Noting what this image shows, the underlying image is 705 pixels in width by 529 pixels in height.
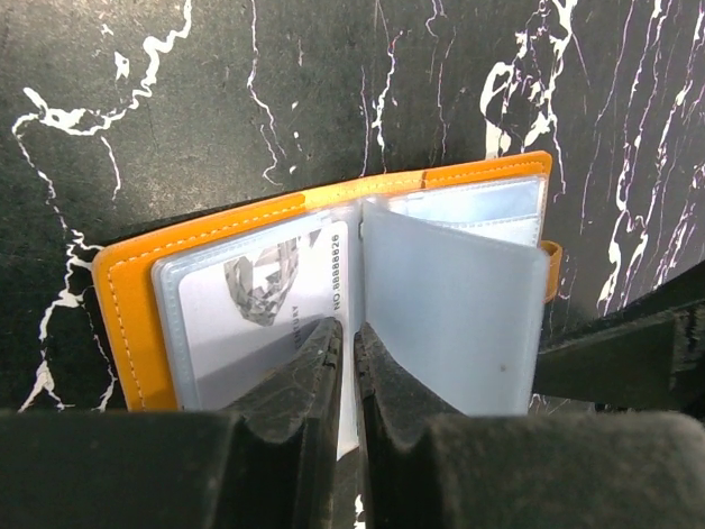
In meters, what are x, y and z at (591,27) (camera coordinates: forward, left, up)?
(0.209, -0.103, 0.102)

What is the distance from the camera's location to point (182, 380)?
0.384ft

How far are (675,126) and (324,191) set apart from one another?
0.927 ft

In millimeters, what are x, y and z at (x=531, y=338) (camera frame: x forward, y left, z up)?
(119, -44, -18)

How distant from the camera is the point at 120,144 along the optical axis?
0.10 meters

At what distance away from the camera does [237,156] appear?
0.12m

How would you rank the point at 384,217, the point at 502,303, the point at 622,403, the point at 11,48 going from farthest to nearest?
the point at 622,403 > the point at 384,217 > the point at 502,303 > the point at 11,48

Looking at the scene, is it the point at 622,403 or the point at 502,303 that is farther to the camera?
the point at 622,403

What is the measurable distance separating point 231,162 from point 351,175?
40mm

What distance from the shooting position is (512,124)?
193mm

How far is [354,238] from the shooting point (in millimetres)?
147

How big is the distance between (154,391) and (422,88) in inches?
4.67

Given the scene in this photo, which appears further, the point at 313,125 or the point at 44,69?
the point at 313,125

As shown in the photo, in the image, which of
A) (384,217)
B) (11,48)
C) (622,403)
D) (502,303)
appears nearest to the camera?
(11,48)

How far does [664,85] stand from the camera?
27.7 centimetres

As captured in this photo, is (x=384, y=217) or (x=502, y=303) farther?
(x=384, y=217)

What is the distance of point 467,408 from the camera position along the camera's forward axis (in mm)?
138

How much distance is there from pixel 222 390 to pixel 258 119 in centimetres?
7.0

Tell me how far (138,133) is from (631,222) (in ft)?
1.00

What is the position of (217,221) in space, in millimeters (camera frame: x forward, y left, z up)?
(119, 33, 10)

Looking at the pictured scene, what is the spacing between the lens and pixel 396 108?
15.1 cm

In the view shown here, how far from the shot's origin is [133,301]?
0.11 meters

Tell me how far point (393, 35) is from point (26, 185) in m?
0.10
